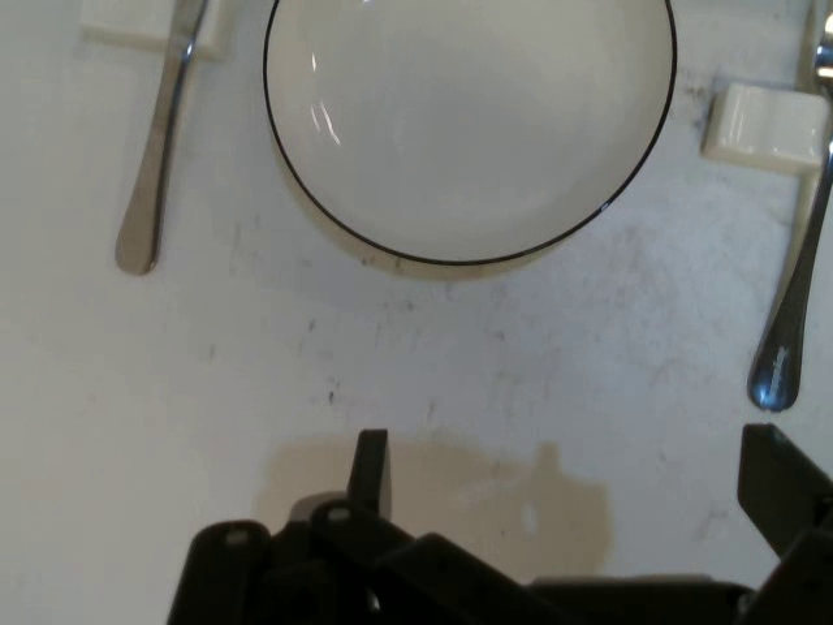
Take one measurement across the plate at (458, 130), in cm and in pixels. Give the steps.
Physical size ≈ 17.4 cm
Opposite edges: (273, 132), (659, 132)
Size in the image = 659 − 273 = 386 px
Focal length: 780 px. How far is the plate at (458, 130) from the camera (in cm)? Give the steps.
Depth = focal length × physical size ÷ size in the image = 780 × 17.4 ÷ 386 = 35.2 cm
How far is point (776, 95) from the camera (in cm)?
35.8
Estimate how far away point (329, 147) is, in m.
0.377
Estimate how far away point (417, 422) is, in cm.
37.5
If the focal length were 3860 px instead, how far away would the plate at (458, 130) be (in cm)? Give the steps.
Depth = focal length × physical size ÷ size in the image = 3860 × 17.4 ÷ 386 = 174.0 cm
